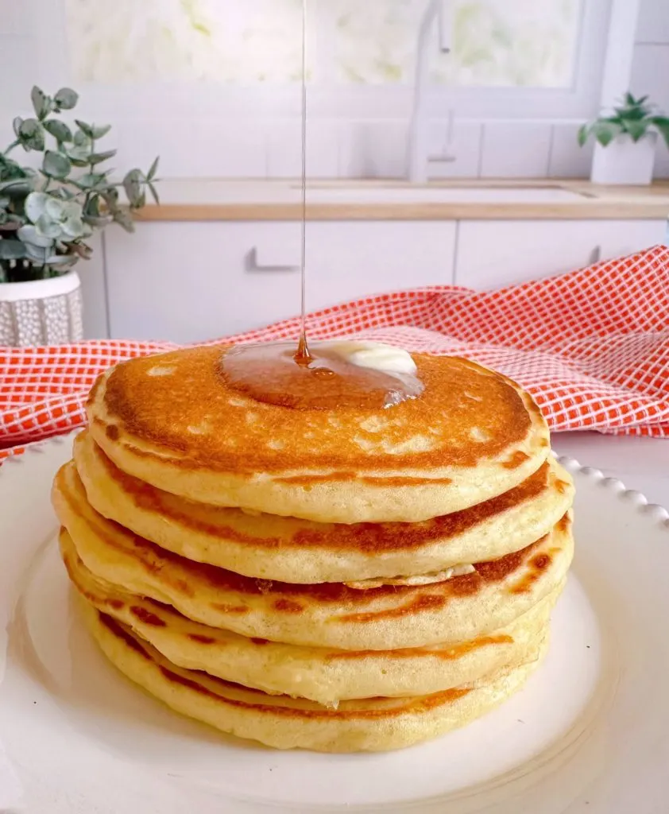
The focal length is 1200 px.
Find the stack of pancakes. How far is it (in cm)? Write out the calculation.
Location: (318, 550)
Edges: (61, 521), (566, 575)
Apparent size = √((566 - 61)² + (575 - 521)²) = 508 px
Real size ≈ 13.1 cm
Distance = focal length · real size / apparent size = 1200 · 13.1 / 508 = 30.9 cm
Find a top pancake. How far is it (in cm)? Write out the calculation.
Location: (319, 443)
Edges: (90, 428), (546, 453)
Apparent size = √((546 - 90)² + (453 - 428)²) = 457 px
Real size ≈ 11.9 cm
Distance = focal length · real size / apparent size = 1200 · 11.9 / 457 = 31.2 cm
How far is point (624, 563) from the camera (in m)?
0.374
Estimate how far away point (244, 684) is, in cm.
30.6
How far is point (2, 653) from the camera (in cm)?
32.2
